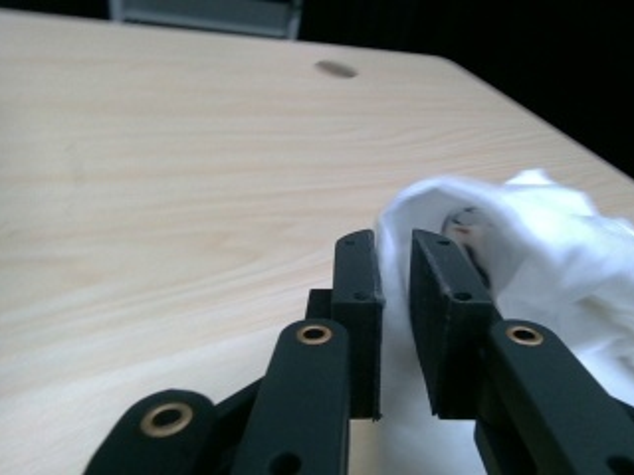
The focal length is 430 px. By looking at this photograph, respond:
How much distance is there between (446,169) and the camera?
1.229 feet

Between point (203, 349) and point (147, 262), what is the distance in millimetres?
60

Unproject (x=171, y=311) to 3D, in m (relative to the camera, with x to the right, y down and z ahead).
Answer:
(-0.066, 0.034, 0.202)

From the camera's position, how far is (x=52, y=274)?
205 millimetres

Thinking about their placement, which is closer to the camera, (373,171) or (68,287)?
(68,287)

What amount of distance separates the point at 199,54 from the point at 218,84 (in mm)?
72

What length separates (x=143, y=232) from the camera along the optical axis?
23.7cm

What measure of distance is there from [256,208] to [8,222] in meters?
0.125

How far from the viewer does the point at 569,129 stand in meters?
1.162

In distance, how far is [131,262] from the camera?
220 millimetres

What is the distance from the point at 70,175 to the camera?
260 millimetres

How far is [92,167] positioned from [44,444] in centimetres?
17.0

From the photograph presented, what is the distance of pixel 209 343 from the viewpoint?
0.193m

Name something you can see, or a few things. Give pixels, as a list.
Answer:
- white garment (577,268)

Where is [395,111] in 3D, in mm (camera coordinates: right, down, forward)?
(84, -134, 451)

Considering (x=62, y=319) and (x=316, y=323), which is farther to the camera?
(x=62, y=319)

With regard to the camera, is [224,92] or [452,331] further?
[224,92]

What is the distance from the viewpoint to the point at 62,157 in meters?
0.271
